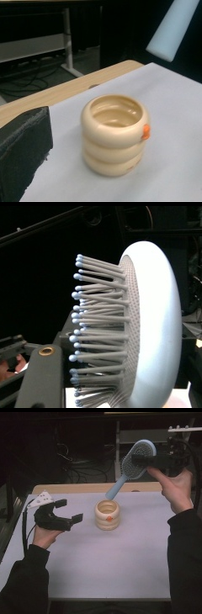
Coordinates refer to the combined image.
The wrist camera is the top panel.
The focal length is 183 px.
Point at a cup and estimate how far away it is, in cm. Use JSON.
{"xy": [115, 134], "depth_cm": 23.5}
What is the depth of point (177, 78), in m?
0.59
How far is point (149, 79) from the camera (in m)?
0.57
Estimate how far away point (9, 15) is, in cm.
140.5
